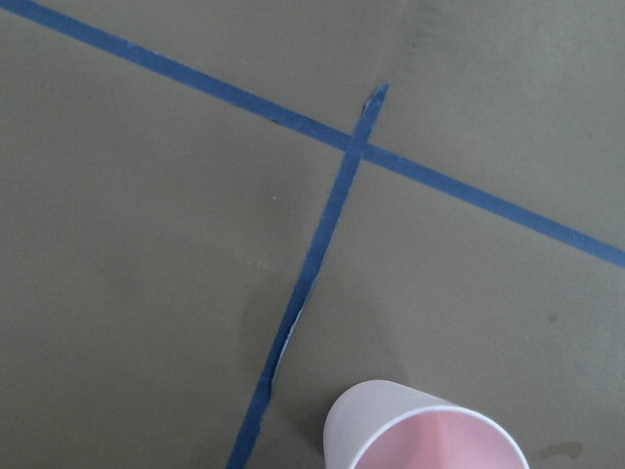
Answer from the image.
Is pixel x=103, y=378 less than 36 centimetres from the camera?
Yes
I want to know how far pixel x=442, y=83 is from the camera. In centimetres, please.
26.5
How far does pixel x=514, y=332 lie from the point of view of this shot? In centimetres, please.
26.2
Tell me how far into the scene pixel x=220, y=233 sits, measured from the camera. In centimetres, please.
24.0
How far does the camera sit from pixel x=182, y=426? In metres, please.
0.232
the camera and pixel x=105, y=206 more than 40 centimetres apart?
No
